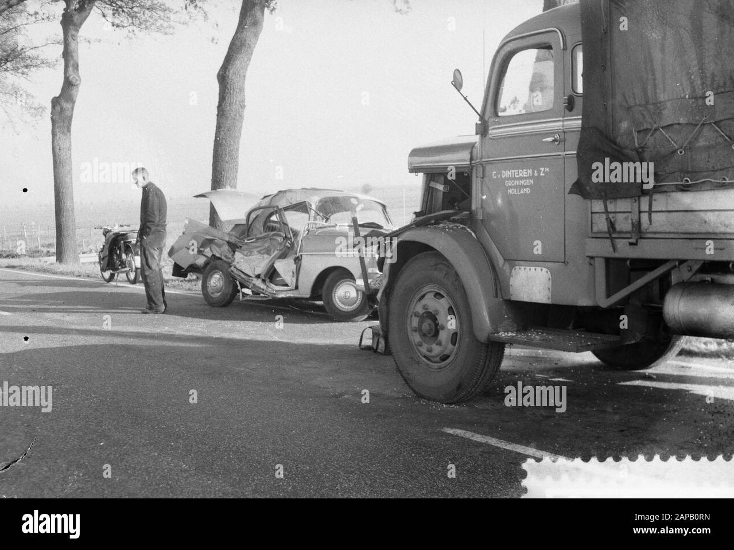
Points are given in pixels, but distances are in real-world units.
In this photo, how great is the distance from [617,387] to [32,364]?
5.47m

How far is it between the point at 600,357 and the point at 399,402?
209cm

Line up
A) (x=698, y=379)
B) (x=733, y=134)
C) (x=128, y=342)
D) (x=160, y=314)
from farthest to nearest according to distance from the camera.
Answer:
(x=160, y=314) > (x=128, y=342) > (x=698, y=379) > (x=733, y=134)

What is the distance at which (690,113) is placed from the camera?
194 inches

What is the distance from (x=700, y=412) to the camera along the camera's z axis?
5.80 meters

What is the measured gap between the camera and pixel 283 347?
8.83 metres

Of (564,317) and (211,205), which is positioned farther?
(211,205)

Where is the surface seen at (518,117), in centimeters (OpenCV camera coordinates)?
(109, -113, 592)

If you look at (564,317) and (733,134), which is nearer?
(733,134)

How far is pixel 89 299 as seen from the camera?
13776 millimetres

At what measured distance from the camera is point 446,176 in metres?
7.03

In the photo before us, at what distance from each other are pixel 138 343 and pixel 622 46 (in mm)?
6158

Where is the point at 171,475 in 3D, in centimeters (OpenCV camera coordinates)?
(-111, 114, 469)

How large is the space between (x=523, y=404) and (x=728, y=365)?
2.34m

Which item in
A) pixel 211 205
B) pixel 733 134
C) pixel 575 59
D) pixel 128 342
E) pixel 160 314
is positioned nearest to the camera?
pixel 733 134

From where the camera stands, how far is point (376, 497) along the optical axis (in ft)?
14.0

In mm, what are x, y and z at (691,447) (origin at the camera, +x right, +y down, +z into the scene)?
(1970, 1050, 5010)

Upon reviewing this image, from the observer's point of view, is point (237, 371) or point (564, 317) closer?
point (564, 317)

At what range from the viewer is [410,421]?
5.77m

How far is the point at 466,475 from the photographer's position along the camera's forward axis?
4.59 meters

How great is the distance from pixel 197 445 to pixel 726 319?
3.31 m

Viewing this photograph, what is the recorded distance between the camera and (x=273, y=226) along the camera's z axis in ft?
40.0
